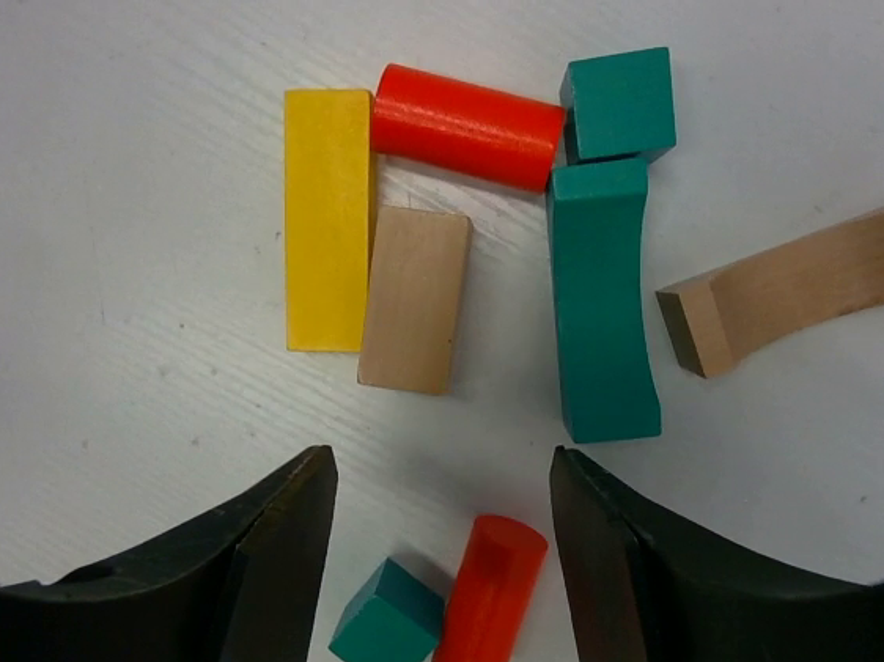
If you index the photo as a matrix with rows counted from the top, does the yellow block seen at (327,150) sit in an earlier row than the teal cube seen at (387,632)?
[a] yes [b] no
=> a
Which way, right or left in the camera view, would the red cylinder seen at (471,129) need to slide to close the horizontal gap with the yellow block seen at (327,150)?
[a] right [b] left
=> b
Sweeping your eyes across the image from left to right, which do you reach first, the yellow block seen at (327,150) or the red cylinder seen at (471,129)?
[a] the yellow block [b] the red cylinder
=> a
